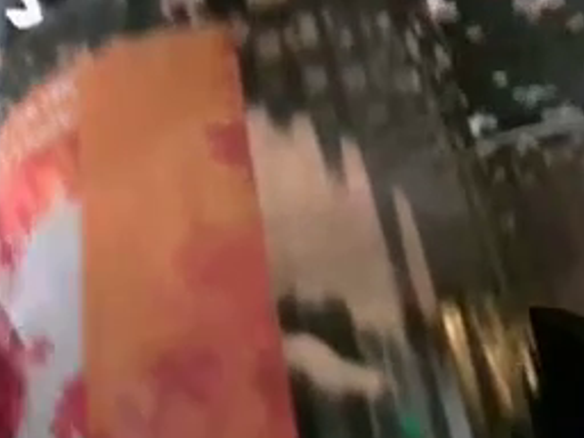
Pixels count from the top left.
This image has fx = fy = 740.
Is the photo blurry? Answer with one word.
Yes

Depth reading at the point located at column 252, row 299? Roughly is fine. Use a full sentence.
The range from the camera to the point located at column 252, row 299 is 0.07 m.

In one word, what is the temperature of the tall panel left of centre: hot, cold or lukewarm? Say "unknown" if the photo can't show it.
Unknown

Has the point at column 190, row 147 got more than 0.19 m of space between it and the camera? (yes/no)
No.

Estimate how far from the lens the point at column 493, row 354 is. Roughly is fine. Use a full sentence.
Relative to the camera, the point at column 493, row 354 sits at a depth of 0.09 m.

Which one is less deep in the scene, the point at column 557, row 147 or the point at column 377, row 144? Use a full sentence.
Between the point at column 377, row 144 and the point at column 557, row 147, the nearer to the camera turns out to be the point at column 377, row 144.

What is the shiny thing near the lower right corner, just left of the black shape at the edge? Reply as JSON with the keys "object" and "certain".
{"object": "gold-coloured shiny surface, too blurry to identify", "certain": false}

